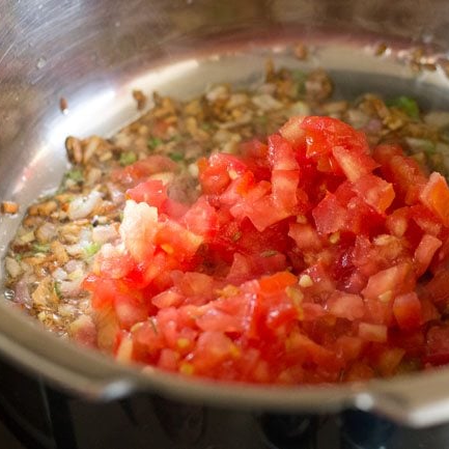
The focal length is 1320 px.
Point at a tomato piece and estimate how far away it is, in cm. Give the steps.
Pixel: (331, 136)
Opposite edges: (301, 128), (366, 141)
Apparent size = √((366 - 301)² + (141 - 128)²) = 66 px
Actual size ≈ 1.6 cm
Depth = focal length · actual size / apparent size = 1320 · 1.6 / 66 = 32.0 cm
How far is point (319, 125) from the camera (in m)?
0.316
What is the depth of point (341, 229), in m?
0.306
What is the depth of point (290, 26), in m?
0.375
